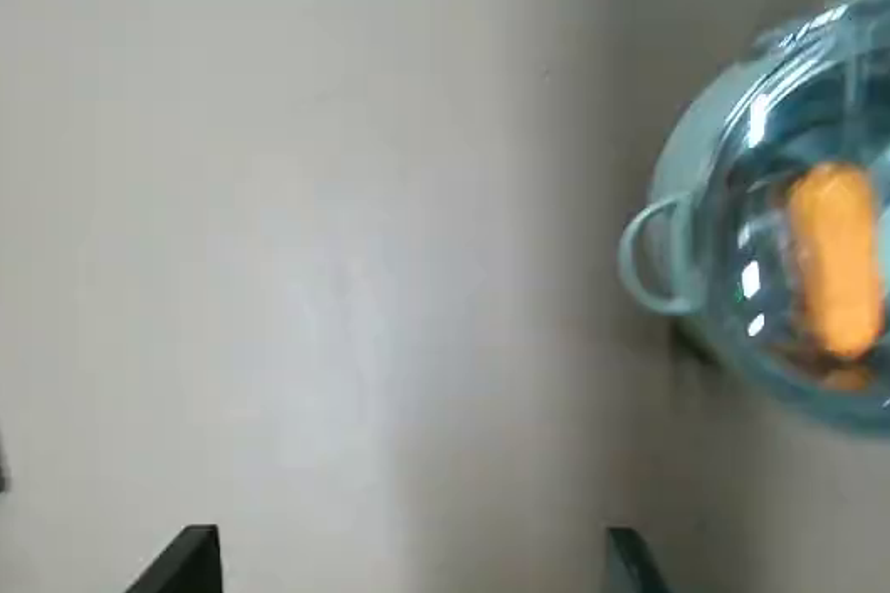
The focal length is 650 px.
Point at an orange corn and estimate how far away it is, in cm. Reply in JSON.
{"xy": [830, 202], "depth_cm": 37.8}
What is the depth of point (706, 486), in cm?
55.7
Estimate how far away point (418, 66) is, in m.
0.506
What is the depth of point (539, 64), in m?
0.496
